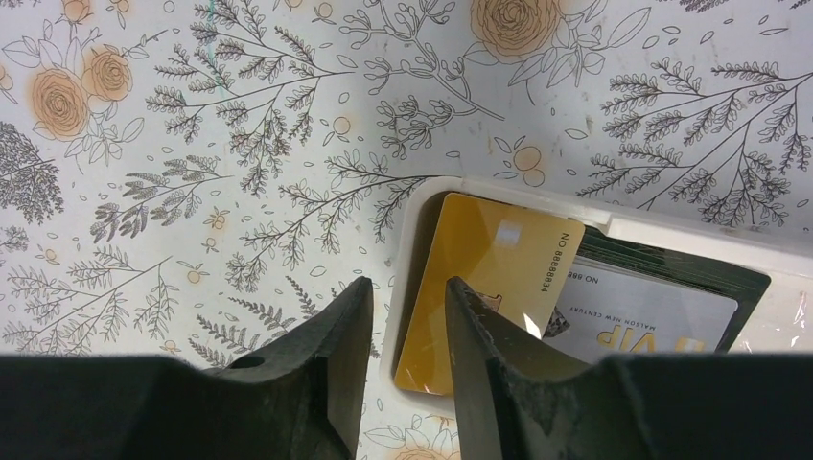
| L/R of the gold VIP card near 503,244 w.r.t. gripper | right |
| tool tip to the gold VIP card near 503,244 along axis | 1.3 cm |
